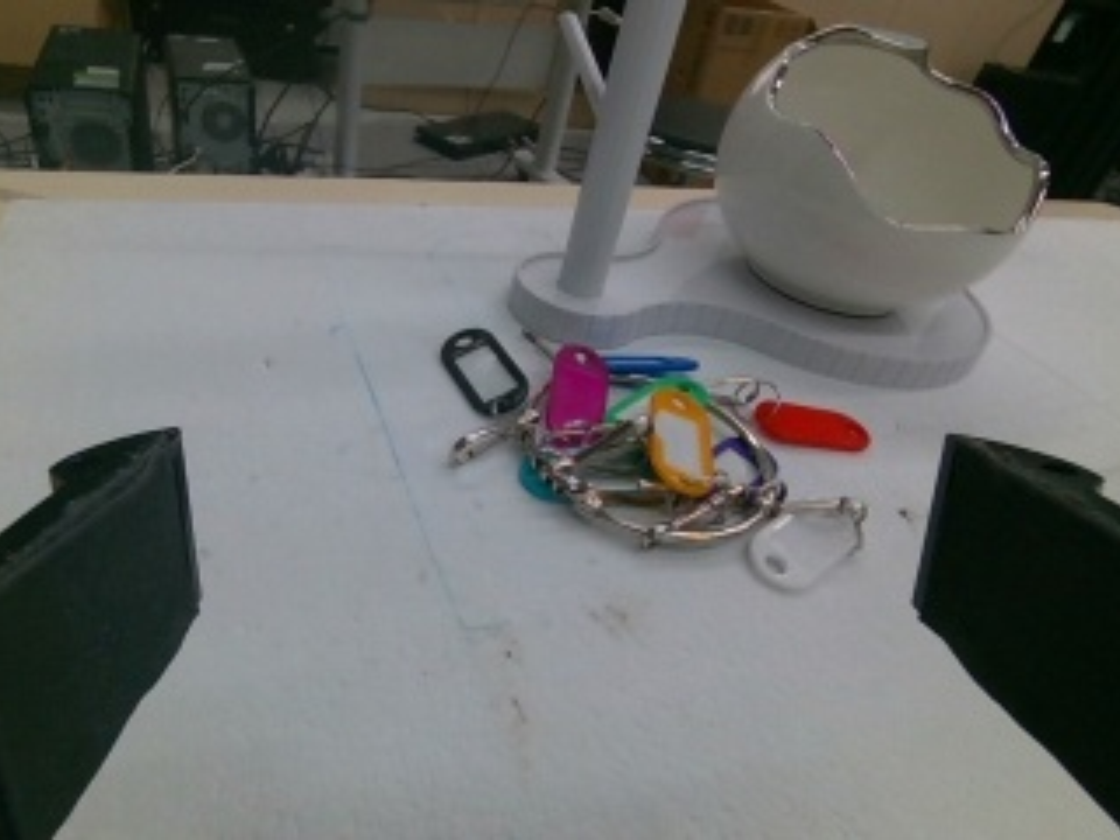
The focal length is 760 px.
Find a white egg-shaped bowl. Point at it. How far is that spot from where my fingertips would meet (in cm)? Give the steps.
Where the fingertips would meet: at (544, 470), depth ≈ 11.4 cm
White egg-shaped bowl: at (880, 176), depth ≈ 38.8 cm
Ahead = object depth - fingertip depth = 38.8 - 11.4 = 27.4 cm
Right of the fingertips ≈ 19.6 cm
Down from the fingertips ≈ -13.3 cm
Straight-line distance = √(ahead² + right² + down²) = √(27.4² + 19.6² + (-13.3)²) = 36.2 cm
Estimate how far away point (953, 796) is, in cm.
18.7
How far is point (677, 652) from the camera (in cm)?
20.7
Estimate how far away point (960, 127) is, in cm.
36.0
